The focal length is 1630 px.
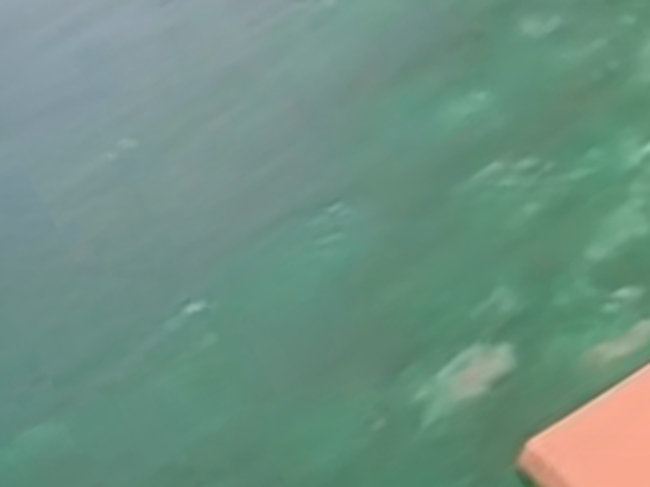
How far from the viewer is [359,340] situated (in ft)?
2.610

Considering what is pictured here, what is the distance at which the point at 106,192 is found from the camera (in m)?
0.836

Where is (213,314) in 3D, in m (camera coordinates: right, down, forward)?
(-0.055, 0.035, 0.799)

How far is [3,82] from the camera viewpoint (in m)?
0.885

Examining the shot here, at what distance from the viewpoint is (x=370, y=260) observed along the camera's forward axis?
2.741 feet

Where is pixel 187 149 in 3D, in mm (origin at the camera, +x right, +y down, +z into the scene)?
(-73, -50, 862)

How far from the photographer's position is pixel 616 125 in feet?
2.992

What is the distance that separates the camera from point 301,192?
85.9 centimetres

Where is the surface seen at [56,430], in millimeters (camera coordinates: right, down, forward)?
(-122, 85, 735)

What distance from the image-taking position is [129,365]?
76.6cm

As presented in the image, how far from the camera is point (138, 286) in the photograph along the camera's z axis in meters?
0.797

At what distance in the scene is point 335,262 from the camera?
2.725ft
